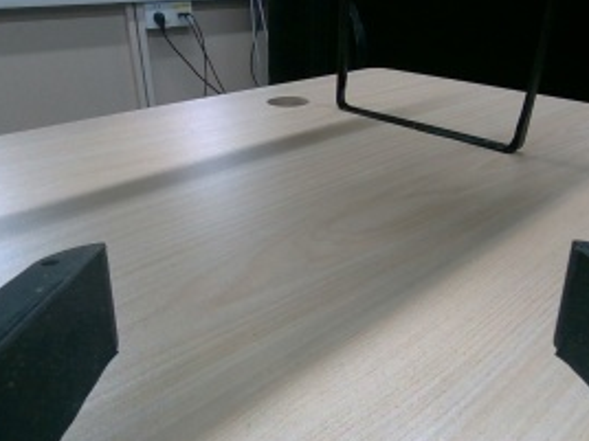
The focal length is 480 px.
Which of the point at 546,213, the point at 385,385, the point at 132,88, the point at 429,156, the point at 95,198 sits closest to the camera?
the point at 385,385

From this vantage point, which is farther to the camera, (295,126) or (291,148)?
(295,126)

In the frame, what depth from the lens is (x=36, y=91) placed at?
4.766ft

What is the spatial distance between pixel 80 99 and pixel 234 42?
1.966 ft

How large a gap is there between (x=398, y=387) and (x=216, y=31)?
1.765 metres

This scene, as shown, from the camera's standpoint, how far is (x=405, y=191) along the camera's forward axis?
32.7cm

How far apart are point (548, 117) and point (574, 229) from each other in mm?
255

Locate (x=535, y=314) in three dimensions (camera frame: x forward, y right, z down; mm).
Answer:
(209, 106, 42)

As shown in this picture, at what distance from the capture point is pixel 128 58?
62.36 inches

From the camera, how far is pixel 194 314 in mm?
210

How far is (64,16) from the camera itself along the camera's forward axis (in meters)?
1.425

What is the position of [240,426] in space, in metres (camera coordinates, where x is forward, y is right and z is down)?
(0.158, -0.018, 0.069)

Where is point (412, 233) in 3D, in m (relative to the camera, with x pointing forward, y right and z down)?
(0.275, 0.068, 0.008)

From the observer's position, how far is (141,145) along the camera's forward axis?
1.360 feet

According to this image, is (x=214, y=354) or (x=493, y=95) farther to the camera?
(x=493, y=95)

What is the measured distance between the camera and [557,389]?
0.171 metres

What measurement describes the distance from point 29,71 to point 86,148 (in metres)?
1.243

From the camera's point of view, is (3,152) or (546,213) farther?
(3,152)

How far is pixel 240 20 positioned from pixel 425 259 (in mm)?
1732

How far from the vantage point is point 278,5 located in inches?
58.58

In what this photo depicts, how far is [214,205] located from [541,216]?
205mm

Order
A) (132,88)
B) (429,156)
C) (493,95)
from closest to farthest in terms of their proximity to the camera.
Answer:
(429,156) → (493,95) → (132,88)

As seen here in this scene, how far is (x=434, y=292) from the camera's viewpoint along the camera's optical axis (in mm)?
223
